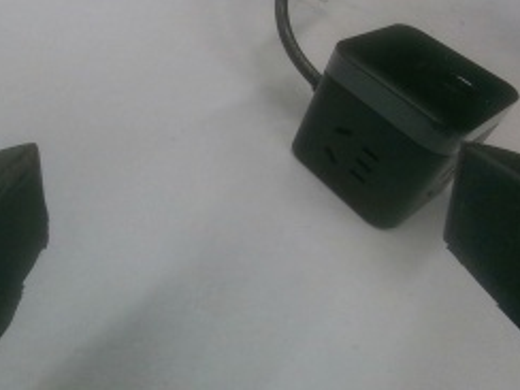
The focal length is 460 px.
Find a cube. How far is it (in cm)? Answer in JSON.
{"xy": [401, 120], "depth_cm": 16.6}
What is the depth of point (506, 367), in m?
0.160
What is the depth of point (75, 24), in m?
0.259
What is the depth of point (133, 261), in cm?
16.1
